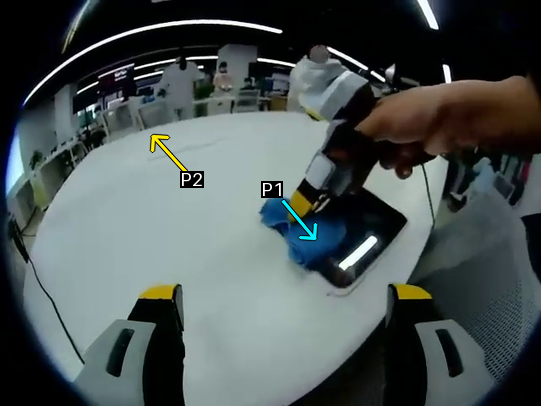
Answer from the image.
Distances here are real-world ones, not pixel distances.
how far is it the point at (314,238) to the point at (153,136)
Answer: 867 mm
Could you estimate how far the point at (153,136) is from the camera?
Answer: 653 mm
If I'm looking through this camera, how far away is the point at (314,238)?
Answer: 202 mm
